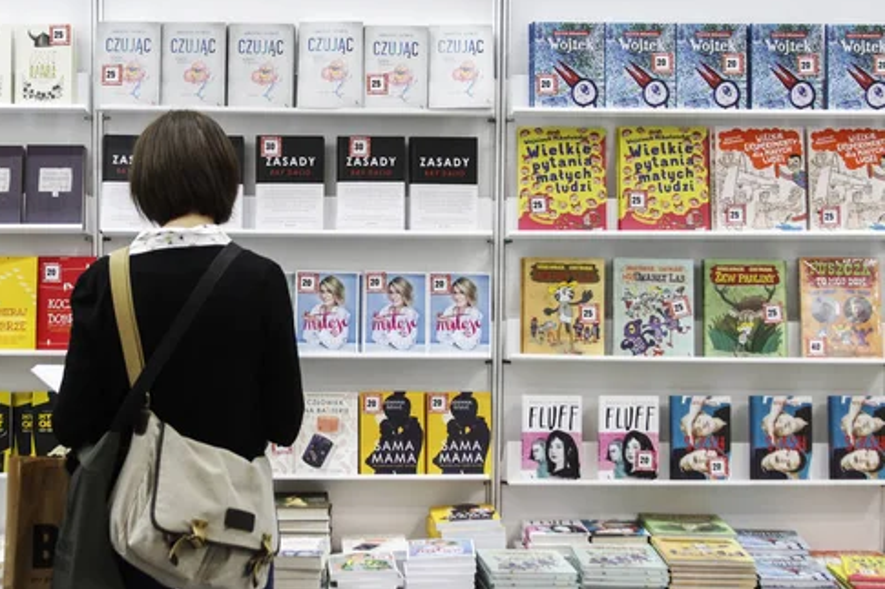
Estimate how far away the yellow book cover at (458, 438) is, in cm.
356.6
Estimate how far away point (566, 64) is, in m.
3.51
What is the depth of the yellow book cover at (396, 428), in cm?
357.0
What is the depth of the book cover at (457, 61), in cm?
350.4
